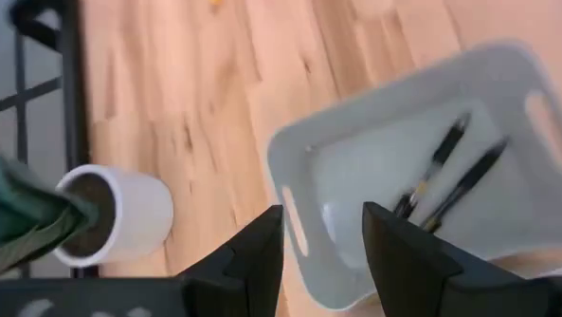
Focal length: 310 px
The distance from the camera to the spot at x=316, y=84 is 13 inches.
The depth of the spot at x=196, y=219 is 14 inches.
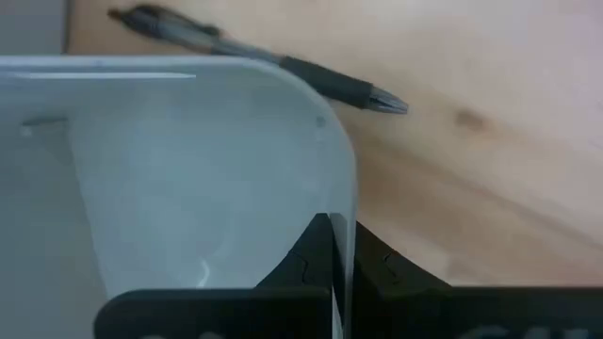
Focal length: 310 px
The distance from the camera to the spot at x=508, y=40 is 4 inches.
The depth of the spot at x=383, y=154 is 5 inches.
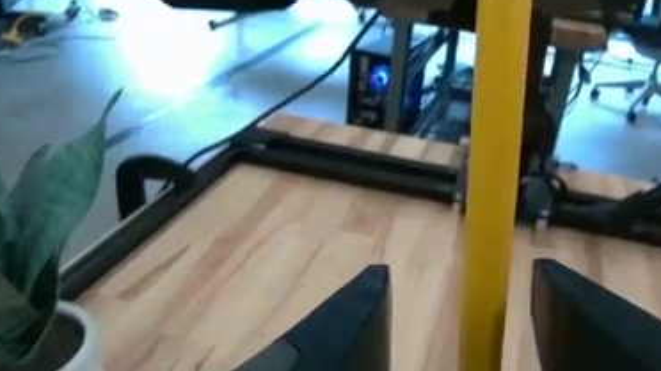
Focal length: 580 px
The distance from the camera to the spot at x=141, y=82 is 136 inches.
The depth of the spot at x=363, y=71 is 111 inches.
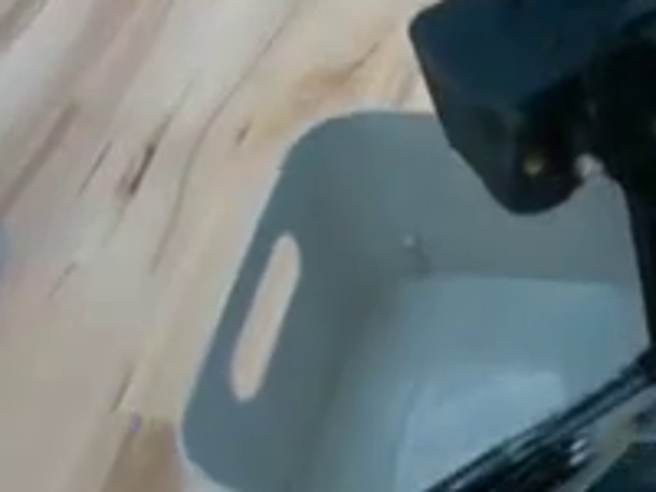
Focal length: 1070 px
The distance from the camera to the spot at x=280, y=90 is 20 inches.
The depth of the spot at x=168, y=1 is 22 inches.
